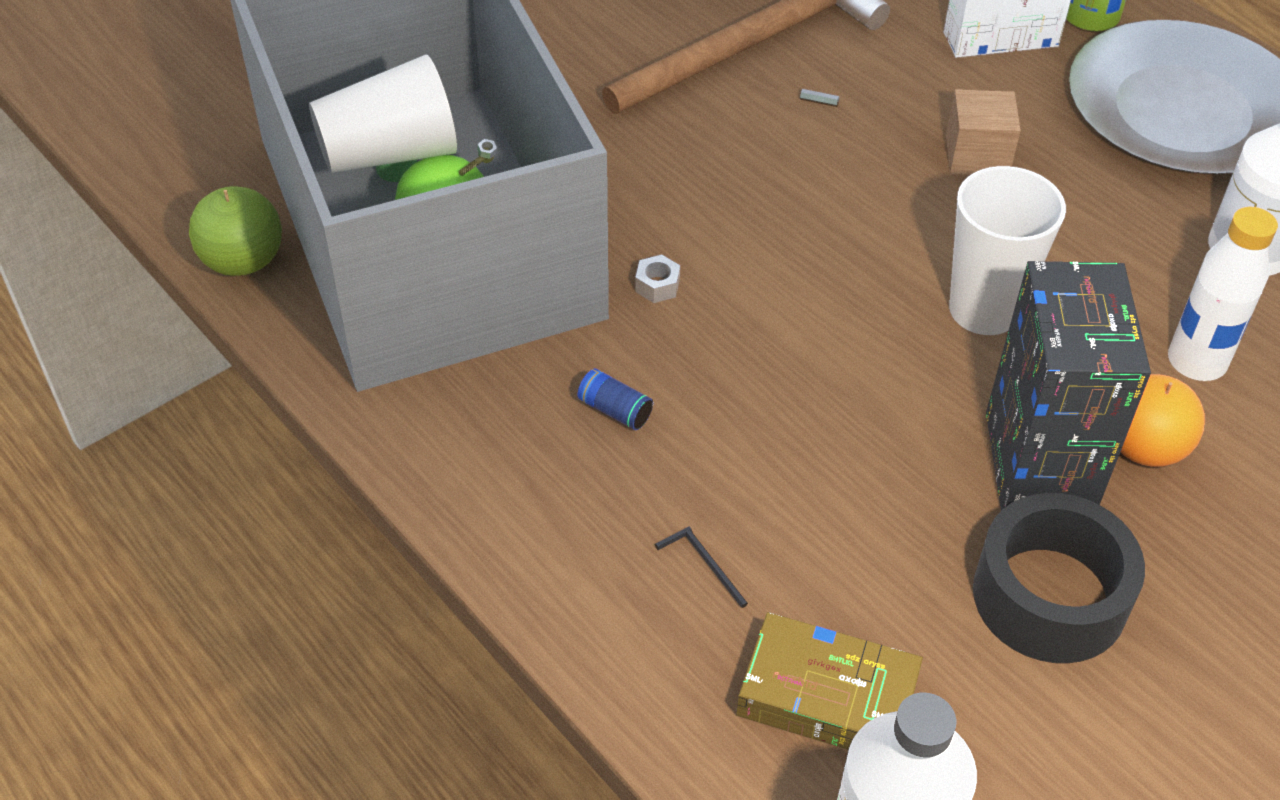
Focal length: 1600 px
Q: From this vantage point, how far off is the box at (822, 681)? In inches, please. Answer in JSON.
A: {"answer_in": 39.4}
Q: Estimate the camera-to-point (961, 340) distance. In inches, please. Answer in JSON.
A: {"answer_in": 48.1}
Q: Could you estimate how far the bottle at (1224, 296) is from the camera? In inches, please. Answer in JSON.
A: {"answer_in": 44.5}
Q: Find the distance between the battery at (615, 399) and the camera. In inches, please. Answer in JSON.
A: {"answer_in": 45.3}
